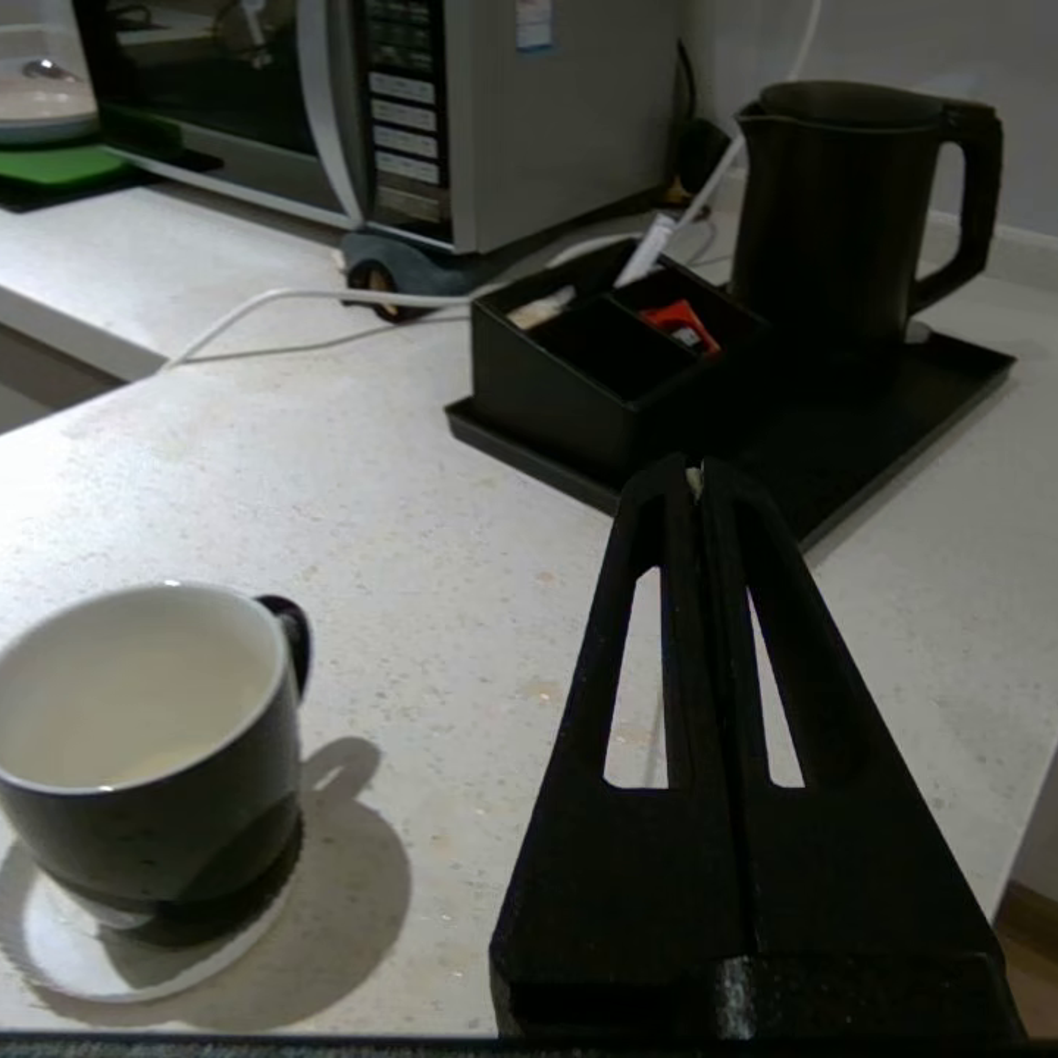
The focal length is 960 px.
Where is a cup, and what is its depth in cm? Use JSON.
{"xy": [130, 717], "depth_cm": 32.7}
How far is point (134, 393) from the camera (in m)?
0.625
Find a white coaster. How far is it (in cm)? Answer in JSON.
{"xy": [77, 960], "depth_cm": 31.6}
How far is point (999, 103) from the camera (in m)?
0.827
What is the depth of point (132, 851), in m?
0.270
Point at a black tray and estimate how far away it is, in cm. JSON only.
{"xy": [861, 416], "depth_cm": 63.6}
